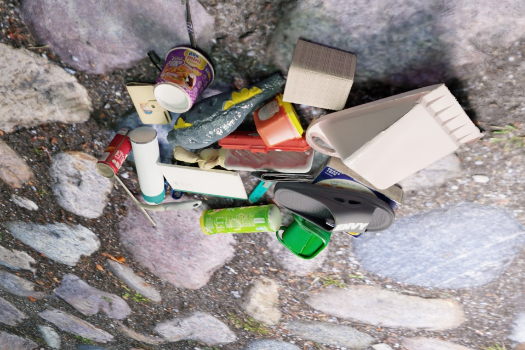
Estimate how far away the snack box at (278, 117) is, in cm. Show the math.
Edges: (277, 94), (300, 138)
Real span ≈ 9.8 cm
Apparent span = √((300 - 277)² + (138 - 94)²) = 50 px
Focal length ≈ 500 px
Distance from the camera = focal length · real span / apparent span = 500 · 9.8 / 50 = 98.0 cm
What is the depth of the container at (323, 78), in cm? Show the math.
Edges: (289, 68), (351, 85)
Real span ≈ 11.8 cm
Apparent span = √((351 - 289)² + (85 - 68)²) = 64 px
Distance from the camera = focal length · real span / apparent span = 500 · 11.8 / 64 = 92.2 cm
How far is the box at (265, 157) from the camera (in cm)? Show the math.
Edges: (220, 146), (313, 150)
Real span ≈ 20.2 cm
Apparent span = √((313 - 220)² + (150 - 146)²) = 93 px
Distance from the camera = focal length · real span / apparent span = 500 · 20.2 / 93 = 108.6 cm
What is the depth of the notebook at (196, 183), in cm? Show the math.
Edges: (163, 175), (244, 186)
Real span ≈ 20.7 cm
Apparent span = √((244 - 163)² + (186 - 175)²) = 82 px
Distance from the camera = focal length · real span / apparent span = 500 · 20.7 / 82 = 126.2 cm
